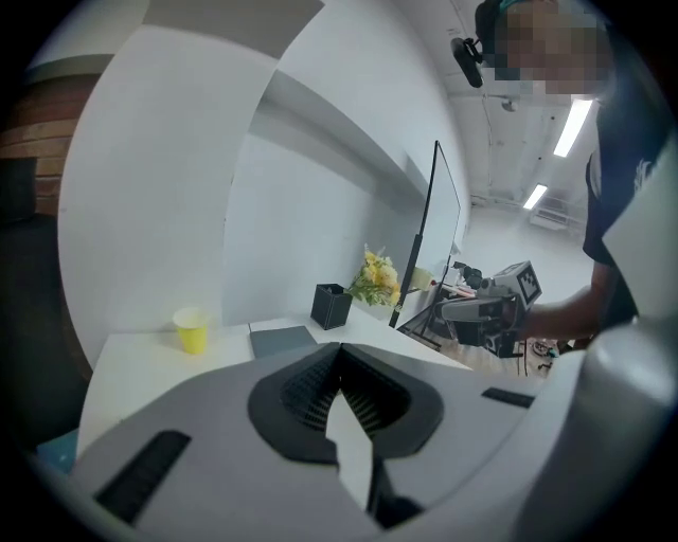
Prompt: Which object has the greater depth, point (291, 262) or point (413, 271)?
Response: point (413, 271)

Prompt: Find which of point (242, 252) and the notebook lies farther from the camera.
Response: point (242, 252)

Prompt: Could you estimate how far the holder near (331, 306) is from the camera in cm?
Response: approx. 45.3 centimeters

